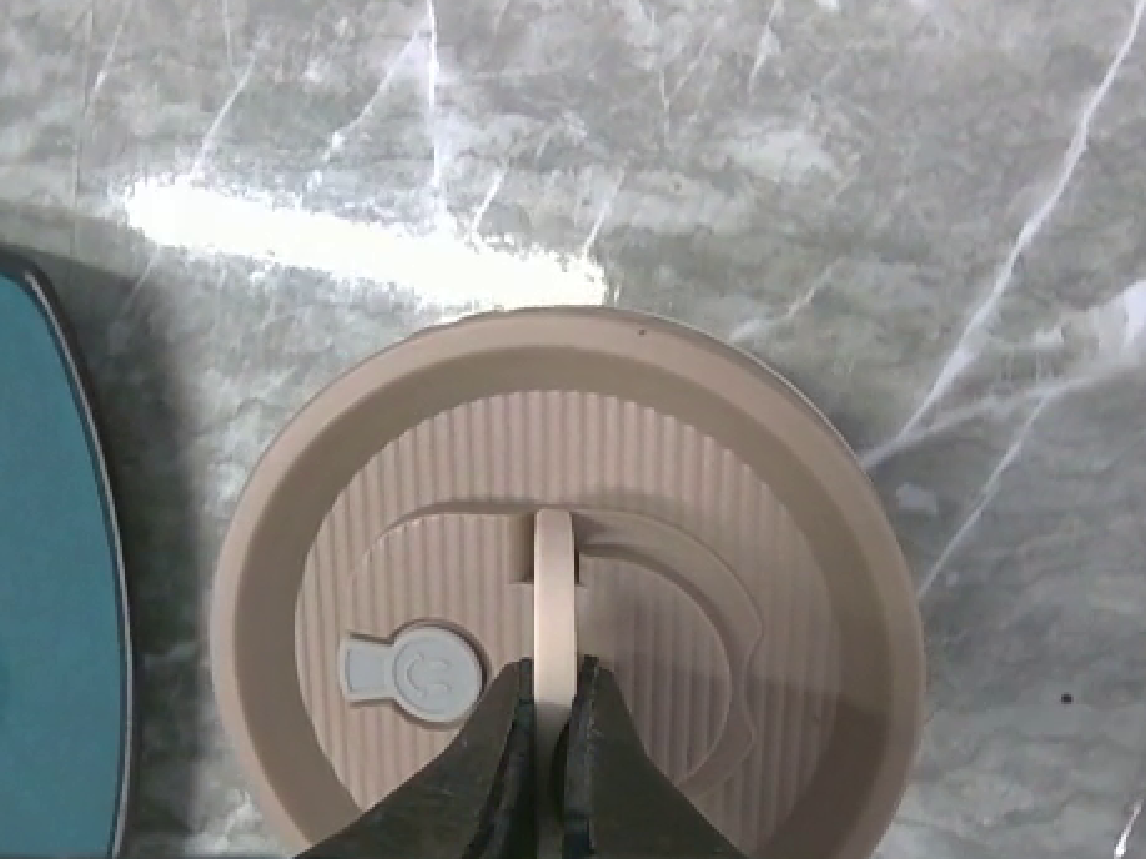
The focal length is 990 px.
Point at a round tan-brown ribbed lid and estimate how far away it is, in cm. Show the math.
Position in the image: (750, 608)
Edges: (220, 566), (916, 597)
Size in pixels = √((916 − 220)² + (597 − 566)²) = 697 px
Real size ≈ 11.0 cm
Depth = focal length × real size / size in pixels = 990 × 11.0 / 697 = 15.6 cm
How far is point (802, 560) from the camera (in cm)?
15.3
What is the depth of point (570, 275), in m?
0.207
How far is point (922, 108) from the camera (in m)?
0.191
